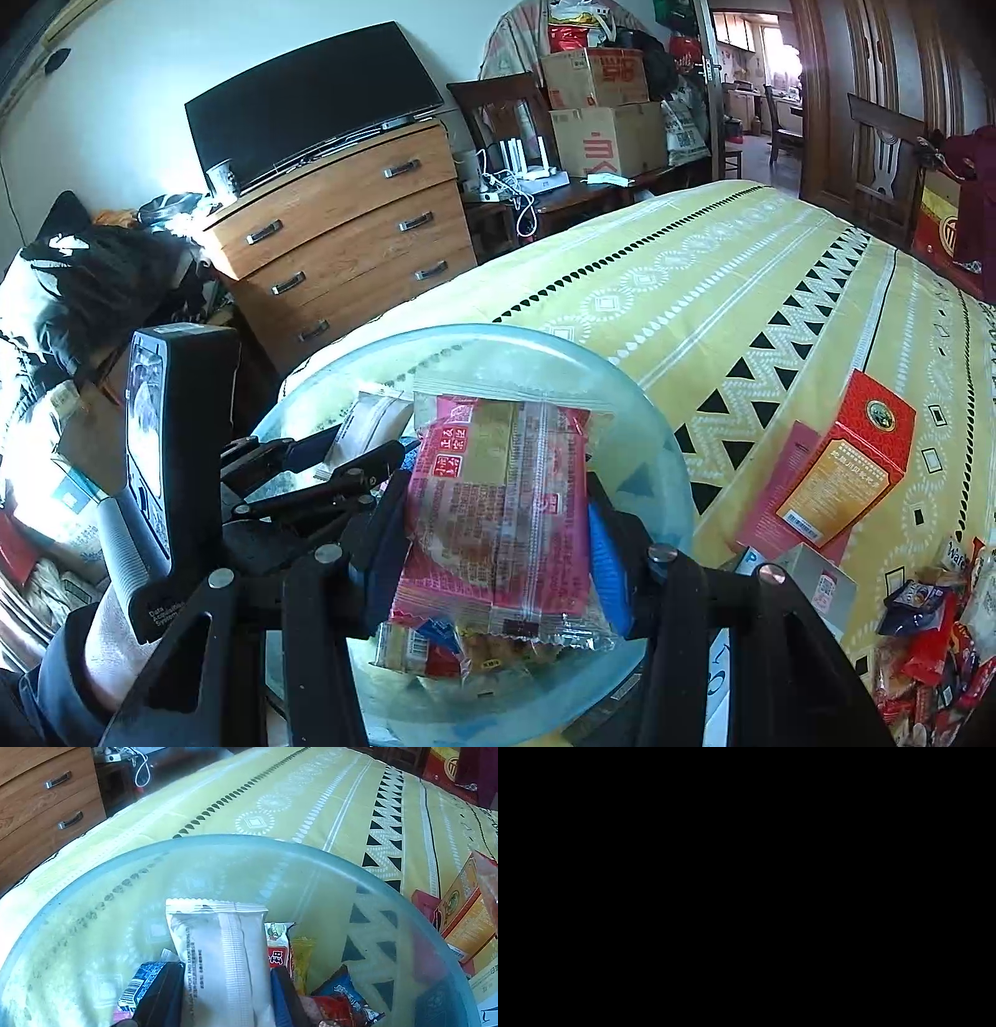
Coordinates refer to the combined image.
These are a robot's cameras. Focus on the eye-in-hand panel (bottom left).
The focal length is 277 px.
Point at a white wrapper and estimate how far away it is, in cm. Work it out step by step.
Location: (223, 969)
Edge pixels: (184, 979), (270, 974)
Apparent span = sqrt((270 - 184)**2 + (979 - 974)**2) = 86 px
True span ~ 3.5 cm
Depth = focal length * true span / apparent span = 277 * 3.5 / 86 = 11.3 cm
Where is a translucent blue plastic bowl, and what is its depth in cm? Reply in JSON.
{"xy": [385, 892], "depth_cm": 22.7}
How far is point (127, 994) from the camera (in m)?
0.228
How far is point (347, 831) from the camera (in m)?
0.505
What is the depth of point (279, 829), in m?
0.493
